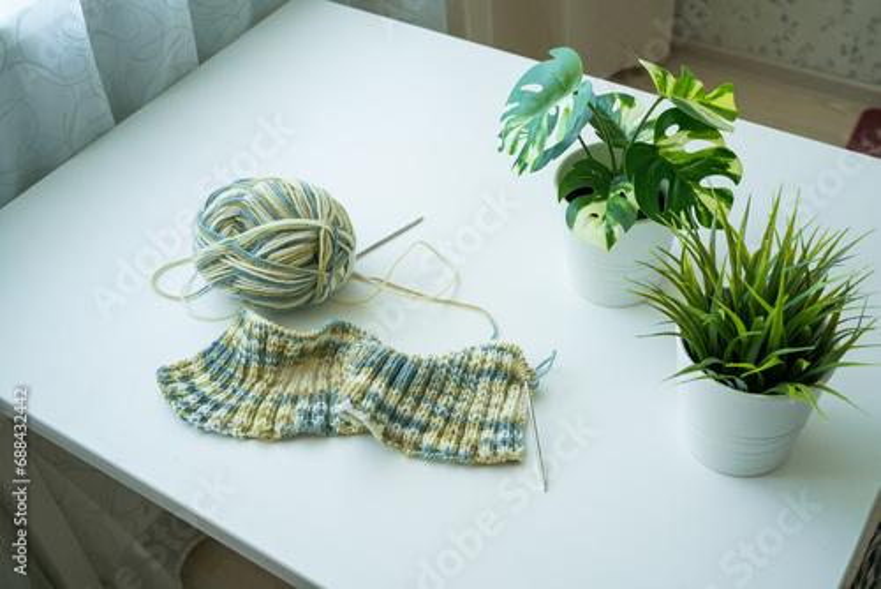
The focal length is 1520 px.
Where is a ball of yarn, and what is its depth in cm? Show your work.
Location: (273, 242)
Opposite edges: (194, 231), (353, 253)
Size in the image = √((353 - 194)² + (253 - 231)²) = 161 px
Physical size ≈ 13.3 cm
Depth = focal length × physical size / size in the image = 1520 × 13.3 / 161 = 125.6 cm
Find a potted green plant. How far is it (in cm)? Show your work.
Location: (621, 163)
Opposite edges: (520, 78), (707, 226)
Size in the image = √((707 - 520)² + (226 - 78)²) = 238 px
Physical size ≈ 18.7 cm
Depth = focal length × physical size / size in the image = 1520 × 18.7 / 238 = 119.4 cm
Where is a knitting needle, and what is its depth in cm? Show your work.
Location: (536, 436)
Opposite edges: (525, 380), (545, 491)
Size in the image = √((545 - 525)² + (491 - 380)²) = 113 px
Physical size ≈ 8.9 cm
Depth = focal length × physical size / size in the image = 1520 × 8.9 / 113 = 119.7 cm
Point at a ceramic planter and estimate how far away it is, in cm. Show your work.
Location: (612, 263)
Opposite edges: (570, 154), (629, 304)
Size in the image = √((629 - 570)² + (304 - 154)²) = 161 px
Physical size ≈ 13.3 cm
Depth = focal length × physical size / size in the image = 1520 × 13.3 / 161 = 125.6 cm
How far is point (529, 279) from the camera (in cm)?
131.1
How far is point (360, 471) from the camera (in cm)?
118.2
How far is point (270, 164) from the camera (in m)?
1.43
